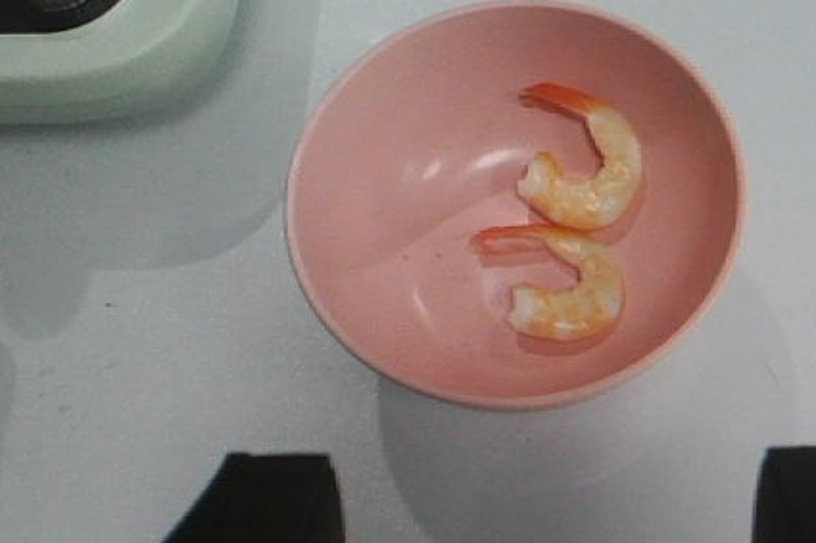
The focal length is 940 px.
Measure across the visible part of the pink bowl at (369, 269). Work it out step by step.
Actual size ≈ 13.1 cm
Opposite edges: (290, 205), (744, 205)
Size in the image = 744 − 290 = 454 px
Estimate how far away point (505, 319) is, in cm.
31.2
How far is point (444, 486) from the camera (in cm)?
30.1
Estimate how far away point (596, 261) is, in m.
0.315
